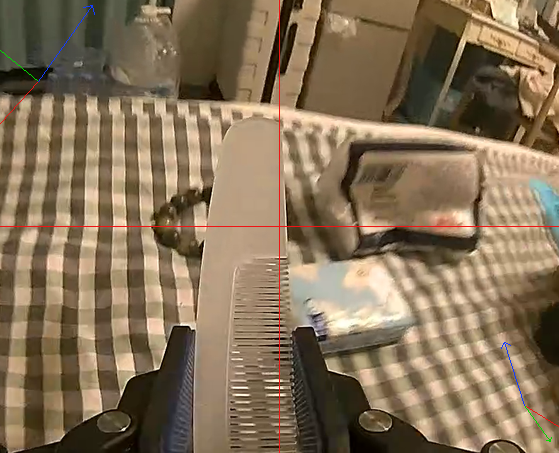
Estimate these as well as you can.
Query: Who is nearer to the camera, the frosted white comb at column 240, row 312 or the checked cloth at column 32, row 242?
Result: The frosted white comb.
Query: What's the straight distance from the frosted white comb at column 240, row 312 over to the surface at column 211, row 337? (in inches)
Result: Approximately 0.5 inches.
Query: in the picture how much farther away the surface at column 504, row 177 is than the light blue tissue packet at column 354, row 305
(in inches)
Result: Approximately 7.6 inches.
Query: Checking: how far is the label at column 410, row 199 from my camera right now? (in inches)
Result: Approximately 11.9 inches.
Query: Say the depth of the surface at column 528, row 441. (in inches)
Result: Approximately 8.4 inches.
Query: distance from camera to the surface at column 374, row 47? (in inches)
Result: Approximately 63.2 inches.
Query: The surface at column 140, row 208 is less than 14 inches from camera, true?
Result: Yes.
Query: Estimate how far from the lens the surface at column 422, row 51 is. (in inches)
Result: Approximately 73.5 inches.
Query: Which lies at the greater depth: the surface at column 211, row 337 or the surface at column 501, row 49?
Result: The surface at column 501, row 49.
